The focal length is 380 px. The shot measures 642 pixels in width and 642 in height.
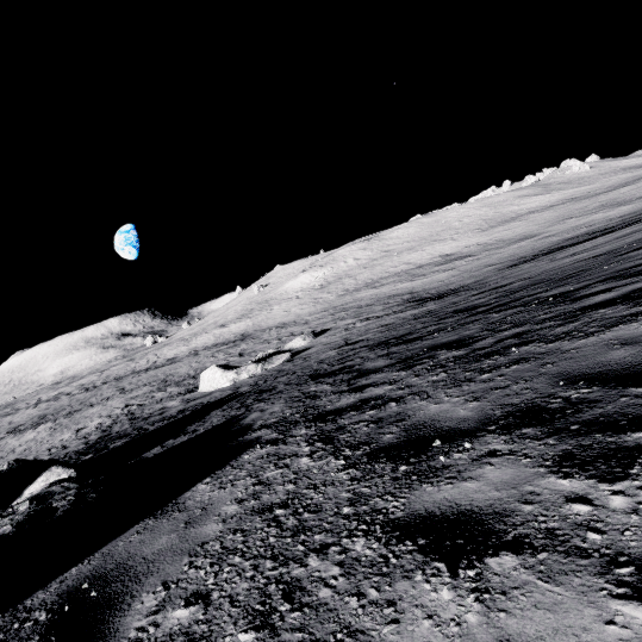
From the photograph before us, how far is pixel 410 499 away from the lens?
2.32 metres

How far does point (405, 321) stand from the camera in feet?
51.2

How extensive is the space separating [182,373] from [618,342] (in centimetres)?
3422

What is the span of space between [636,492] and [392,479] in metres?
1.37

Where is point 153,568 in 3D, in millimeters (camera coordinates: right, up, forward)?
(-1171, -1727, 2807)

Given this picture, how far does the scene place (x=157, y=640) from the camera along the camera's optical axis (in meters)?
2.02

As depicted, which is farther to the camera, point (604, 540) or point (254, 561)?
point (254, 561)

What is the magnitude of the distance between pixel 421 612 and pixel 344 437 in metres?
2.40

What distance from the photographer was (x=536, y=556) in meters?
1.54

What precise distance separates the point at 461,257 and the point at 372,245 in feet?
108

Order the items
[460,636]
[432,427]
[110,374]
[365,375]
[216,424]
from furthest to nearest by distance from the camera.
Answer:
[110,374] → [216,424] → [365,375] → [432,427] → [460,636]

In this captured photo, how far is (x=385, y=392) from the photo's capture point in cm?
510

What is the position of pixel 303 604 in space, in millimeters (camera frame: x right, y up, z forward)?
(-79, -1297, 1834)

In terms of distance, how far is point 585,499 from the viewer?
173cm

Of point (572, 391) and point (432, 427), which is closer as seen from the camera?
point (572, 391)

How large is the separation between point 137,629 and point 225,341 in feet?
161

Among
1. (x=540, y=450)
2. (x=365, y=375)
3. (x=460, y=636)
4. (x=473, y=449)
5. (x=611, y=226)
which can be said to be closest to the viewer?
(x=460, y=636)

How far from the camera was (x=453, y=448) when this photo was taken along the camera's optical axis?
107 inches

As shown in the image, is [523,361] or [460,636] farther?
[523,361]

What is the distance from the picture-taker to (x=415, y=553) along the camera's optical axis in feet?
6.08

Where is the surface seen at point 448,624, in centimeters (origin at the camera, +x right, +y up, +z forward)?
(46, -108, 142)

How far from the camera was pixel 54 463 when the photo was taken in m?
8.26

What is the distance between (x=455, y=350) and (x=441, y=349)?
568 mm
